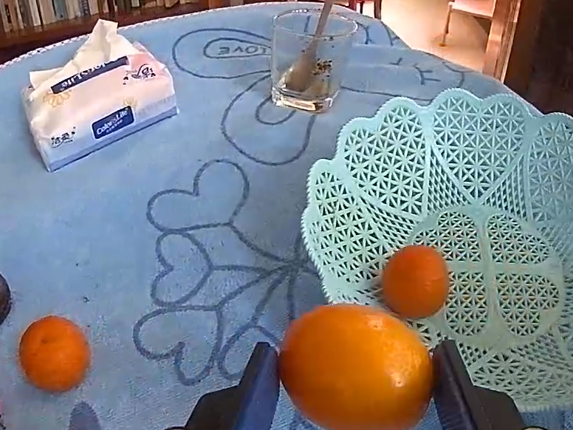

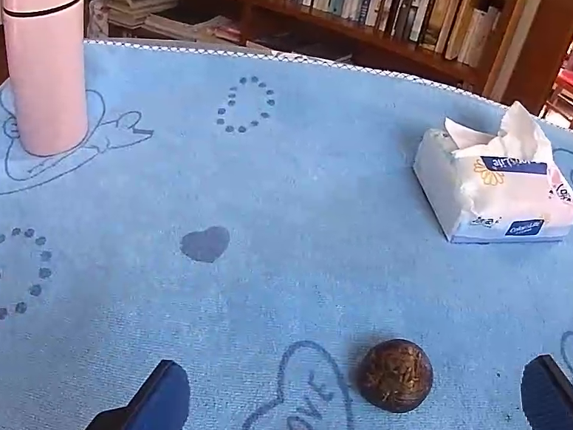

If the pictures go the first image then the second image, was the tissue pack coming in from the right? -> no
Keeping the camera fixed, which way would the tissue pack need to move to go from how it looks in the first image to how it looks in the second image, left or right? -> right
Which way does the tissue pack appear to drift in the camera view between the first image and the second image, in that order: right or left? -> right
